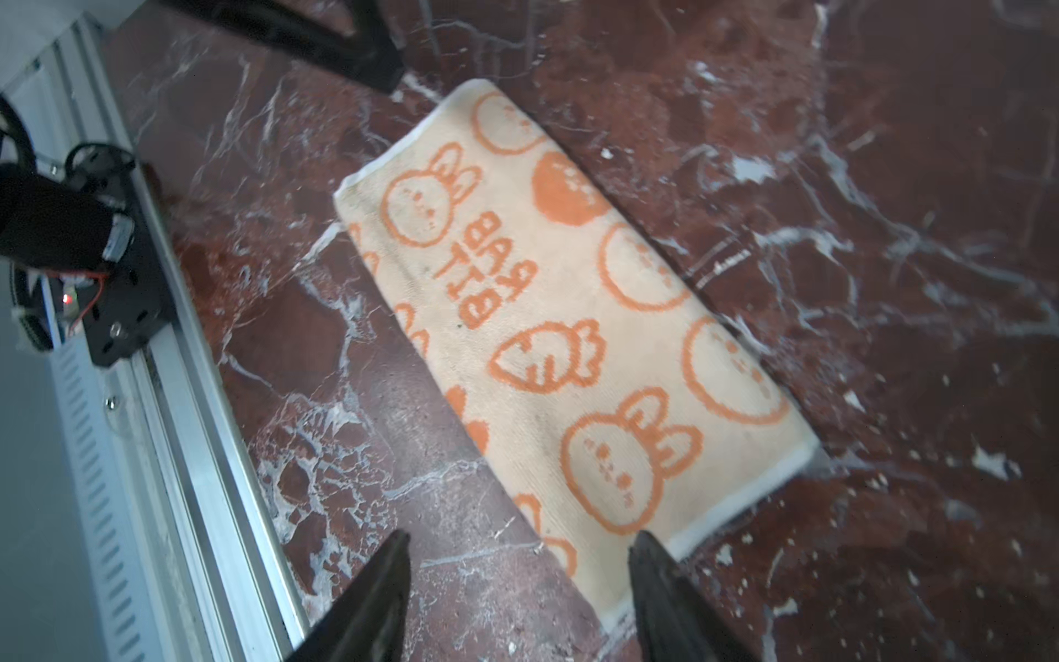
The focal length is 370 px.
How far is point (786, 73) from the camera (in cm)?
20.9
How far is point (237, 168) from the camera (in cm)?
30.4
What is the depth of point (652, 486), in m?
0.172
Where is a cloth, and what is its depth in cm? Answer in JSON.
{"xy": [630, 423], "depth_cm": 18.2}
